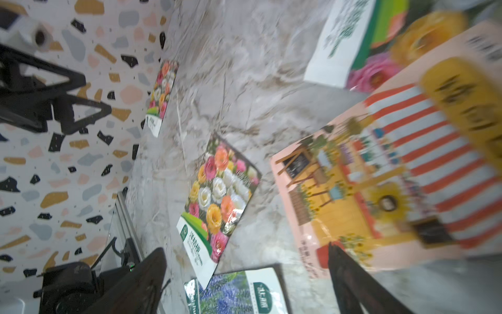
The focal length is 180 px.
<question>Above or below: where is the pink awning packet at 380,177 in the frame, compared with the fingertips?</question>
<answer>above</answer>
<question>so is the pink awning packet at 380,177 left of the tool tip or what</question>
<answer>no</answer>
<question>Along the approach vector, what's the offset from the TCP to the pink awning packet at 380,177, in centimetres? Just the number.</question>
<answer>4.7</answer>
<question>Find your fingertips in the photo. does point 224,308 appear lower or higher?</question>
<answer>lower</answer>
